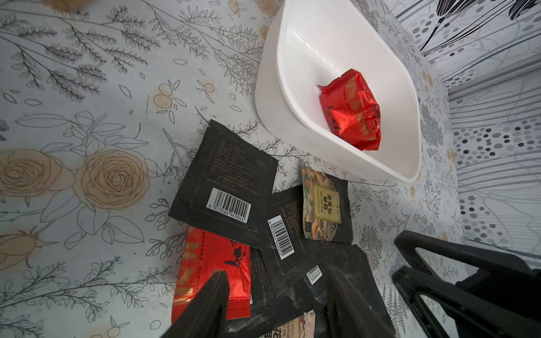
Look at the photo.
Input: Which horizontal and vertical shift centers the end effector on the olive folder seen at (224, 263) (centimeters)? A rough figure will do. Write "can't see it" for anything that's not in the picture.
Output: can't see it
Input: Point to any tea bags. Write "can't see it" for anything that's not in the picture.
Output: (228, 189)
